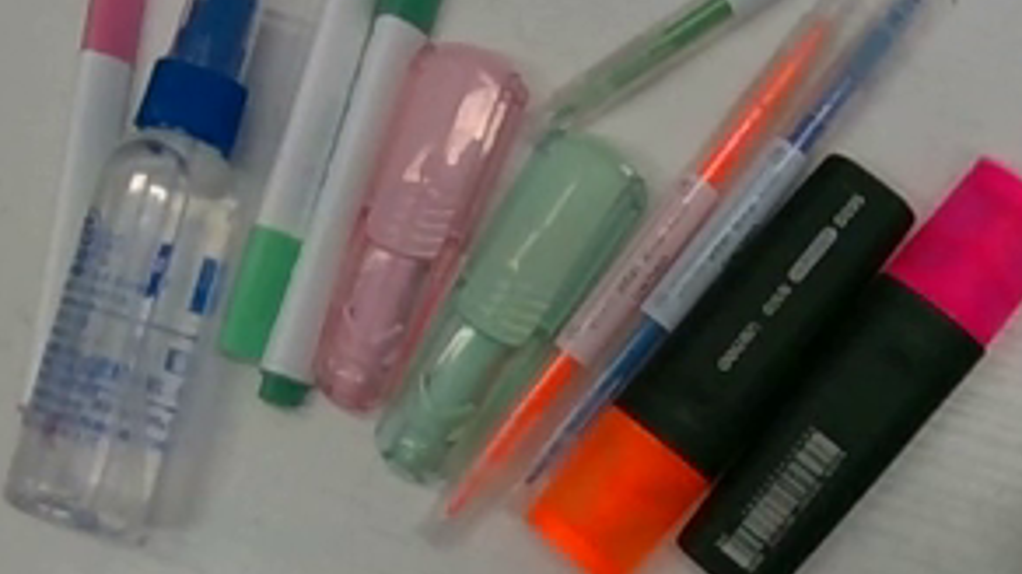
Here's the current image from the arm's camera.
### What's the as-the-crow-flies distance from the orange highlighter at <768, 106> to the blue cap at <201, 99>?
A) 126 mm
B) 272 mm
A

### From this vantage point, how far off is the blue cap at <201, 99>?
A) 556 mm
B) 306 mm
B

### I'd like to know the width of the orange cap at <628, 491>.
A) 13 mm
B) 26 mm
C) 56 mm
B

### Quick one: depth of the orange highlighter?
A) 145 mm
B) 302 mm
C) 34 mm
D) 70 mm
B

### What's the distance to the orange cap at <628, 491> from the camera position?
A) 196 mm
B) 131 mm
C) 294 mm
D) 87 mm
C

